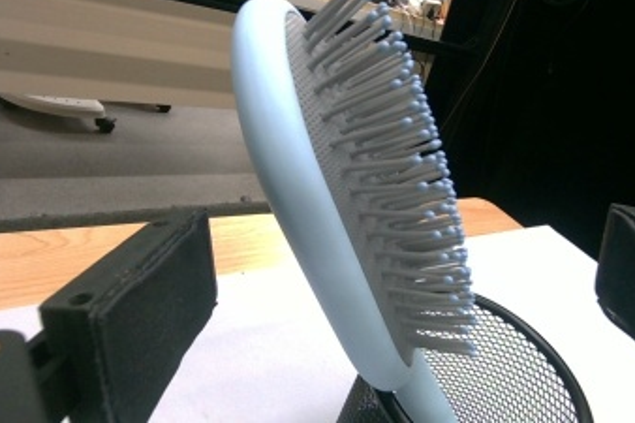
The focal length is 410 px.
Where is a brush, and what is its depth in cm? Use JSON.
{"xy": [339, 126], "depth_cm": 8.8}
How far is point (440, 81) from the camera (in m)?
1.339
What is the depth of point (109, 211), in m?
1.222
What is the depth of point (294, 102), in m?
0.080
